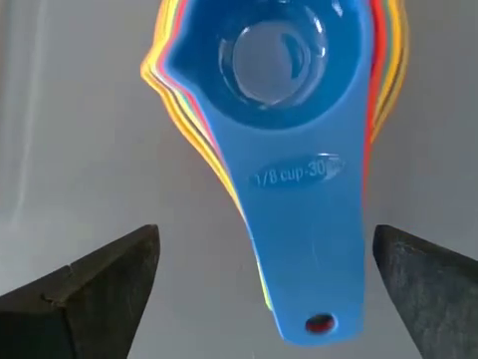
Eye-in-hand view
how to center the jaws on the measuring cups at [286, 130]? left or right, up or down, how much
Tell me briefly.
Move 0.3 cm right and 3.8 cm up to align with the measuring cups at [286, 130].
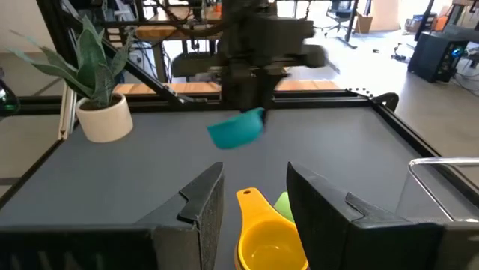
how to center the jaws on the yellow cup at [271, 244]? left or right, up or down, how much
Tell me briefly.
Move 2.4 cm right and 15.0 cm down to align with the yellow cup at [271, 244].
